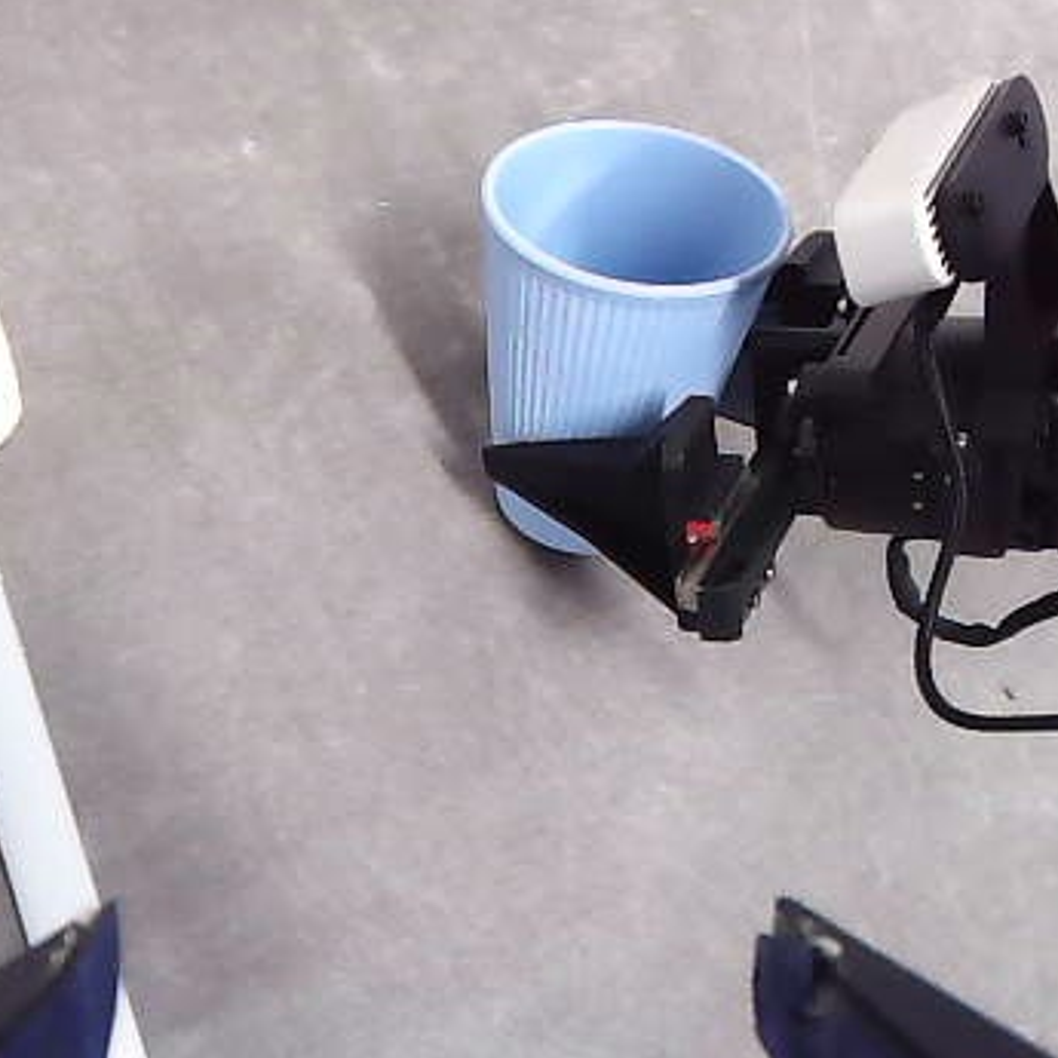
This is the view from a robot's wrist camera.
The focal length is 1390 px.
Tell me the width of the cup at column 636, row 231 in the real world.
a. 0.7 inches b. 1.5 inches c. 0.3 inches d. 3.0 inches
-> d
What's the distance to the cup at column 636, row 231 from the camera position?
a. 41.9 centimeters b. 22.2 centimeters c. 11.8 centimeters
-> a
